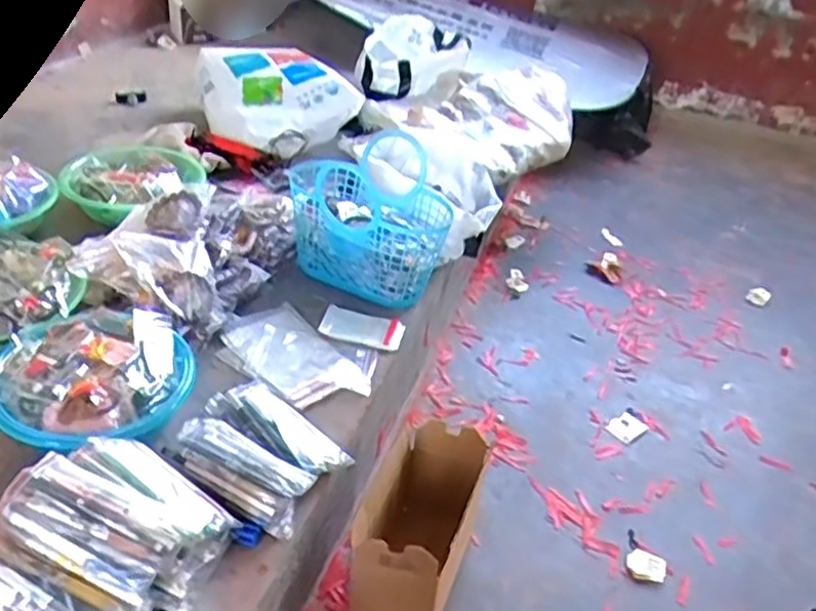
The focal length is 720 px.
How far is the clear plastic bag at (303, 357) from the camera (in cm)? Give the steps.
Edges: (270, 309), (367, 396)
Physical span ≈ 18.7 cm
Span in the image = √((367 − 270)² + (396 − 309)²) = 130 px
Depth = focal length × physical span ÷ span in the image = 720 × 18.7 ÷ 130 = 103.6 cm
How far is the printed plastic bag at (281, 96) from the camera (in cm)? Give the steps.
Edges: (197, 57), (357, 116)
Physical span ≈ 39.0 cm
Span in the image = √((357 − 197)² + (116 − 57)²) = 171 px
Depth = focal length × physical span ÷ span in the image = 720 × 39.0 ÷ 171 = 164.2 cm
